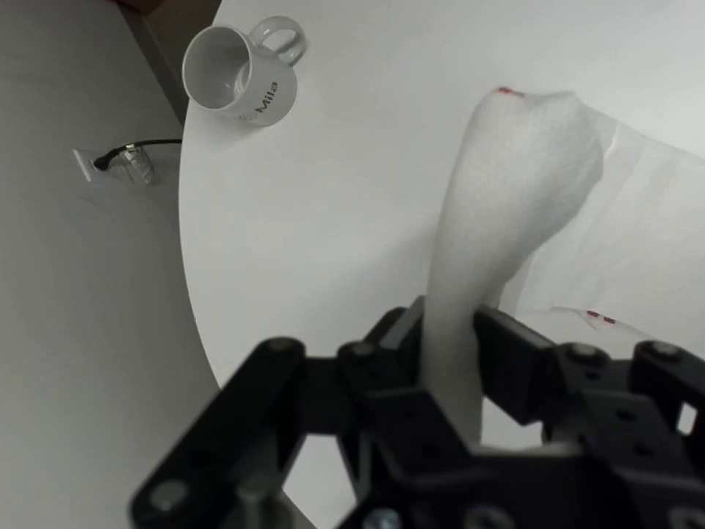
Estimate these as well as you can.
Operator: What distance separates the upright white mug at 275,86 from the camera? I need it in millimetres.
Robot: About 566 millimetres
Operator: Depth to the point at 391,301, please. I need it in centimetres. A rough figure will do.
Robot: About 58 centimetres
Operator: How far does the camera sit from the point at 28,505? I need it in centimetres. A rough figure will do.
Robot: About 66 centimetres
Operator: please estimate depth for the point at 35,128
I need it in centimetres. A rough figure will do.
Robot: About 101 centimetres
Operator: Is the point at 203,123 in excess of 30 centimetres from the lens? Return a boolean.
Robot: True
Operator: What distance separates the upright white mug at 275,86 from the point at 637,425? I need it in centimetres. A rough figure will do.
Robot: About 54 centimetres
